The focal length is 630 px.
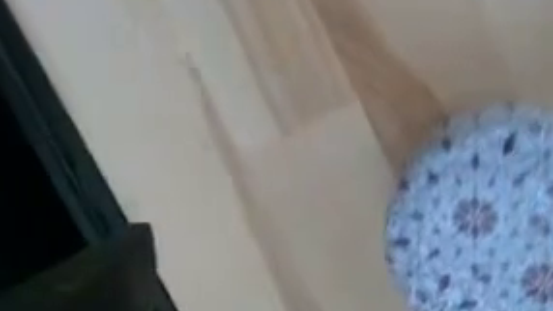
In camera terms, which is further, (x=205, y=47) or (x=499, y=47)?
(x=205, y=47)

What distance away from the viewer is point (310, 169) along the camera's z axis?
20.5cm

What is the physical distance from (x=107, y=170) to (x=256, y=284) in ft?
0.220

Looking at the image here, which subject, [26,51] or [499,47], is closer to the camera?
[499,47]

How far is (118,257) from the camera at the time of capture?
0.301ft

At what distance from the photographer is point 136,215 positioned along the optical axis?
0.764ft

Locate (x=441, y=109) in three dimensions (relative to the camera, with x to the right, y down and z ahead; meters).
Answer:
(0.049, -0.014, 0.183)

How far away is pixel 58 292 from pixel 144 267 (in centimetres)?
2.2

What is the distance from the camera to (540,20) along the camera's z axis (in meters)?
0.168

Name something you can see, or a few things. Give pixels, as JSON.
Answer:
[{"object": "small blue-patterned round tin", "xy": [513, 225]}]

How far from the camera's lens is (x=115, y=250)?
0.094 m

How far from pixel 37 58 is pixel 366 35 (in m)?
0.117

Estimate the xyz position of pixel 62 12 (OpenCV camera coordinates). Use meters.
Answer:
(-0.072, -0.048, 0.217)

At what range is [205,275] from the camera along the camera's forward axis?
231 mm

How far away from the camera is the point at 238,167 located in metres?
0.213

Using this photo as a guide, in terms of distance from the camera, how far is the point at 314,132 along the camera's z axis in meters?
0.201

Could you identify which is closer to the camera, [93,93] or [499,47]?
[499,47]
